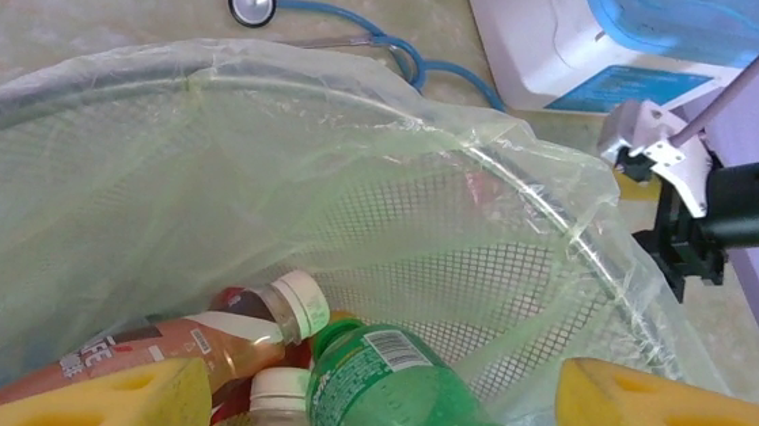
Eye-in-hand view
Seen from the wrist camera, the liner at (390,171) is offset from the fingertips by 0.002 metres to the right.
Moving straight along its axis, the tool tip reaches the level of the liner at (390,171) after 0.080 metres.
